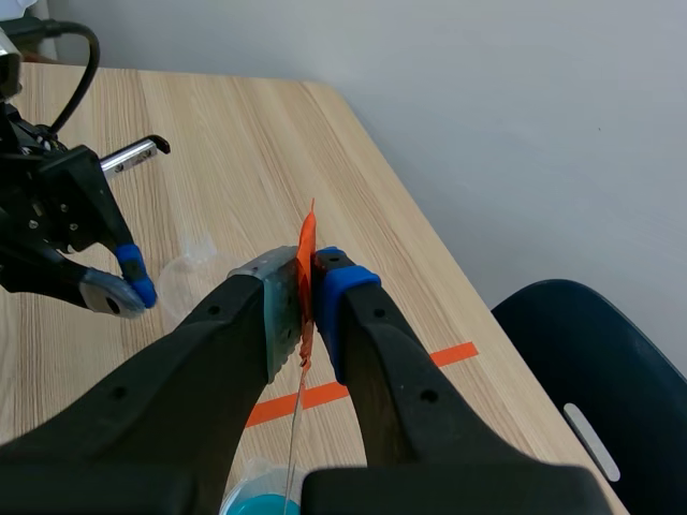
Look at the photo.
Question: Of the spot at column 50, row 238 and the spot at column 369, row 498, is the latter farther from the camera? True or false?
Answer: False

Question: Of the spot at column 334, row 270 and the spot at column 524, row 414, which is a longer way from the camera?
Answer: spot at column 524, row 414

Question: Can you tell how far the spot at column 546, row 196 is from the camera (inches)?
Answer: 39.4

Question: Judging by depth only, is the spot at column 25, row 403 nearer to the viewer than the spot at column 451, row 304? True or false?
Answer: True

Question: Compute the norm of the vector from the spot at column 334, row 270 to the spot at column 546, row 196. Use inches.
Answer: 40.2

Question: Please estimate how far the spot at column 369, row 498 lies from the spot at column 50, row 238. Use inches.
Answer: 10.1

Question: Distance, the spot at column 25, row 403 to the spot at column 524, row 414 (inches)?
Answer: 21.1

